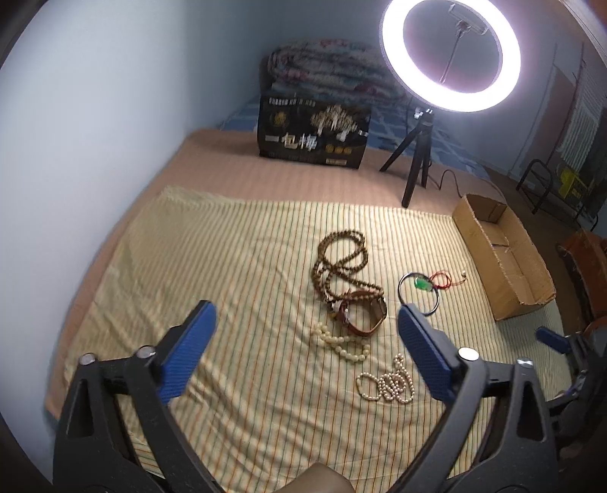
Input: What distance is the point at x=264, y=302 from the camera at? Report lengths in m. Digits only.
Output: 0.282
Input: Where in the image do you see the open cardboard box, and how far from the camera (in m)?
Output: x=504, y=258, 0.362 metres
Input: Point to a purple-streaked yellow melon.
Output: Not visible
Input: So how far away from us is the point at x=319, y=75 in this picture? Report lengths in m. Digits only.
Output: 0.936
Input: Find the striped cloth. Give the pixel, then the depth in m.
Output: x=227, y=265, 0.310 metres
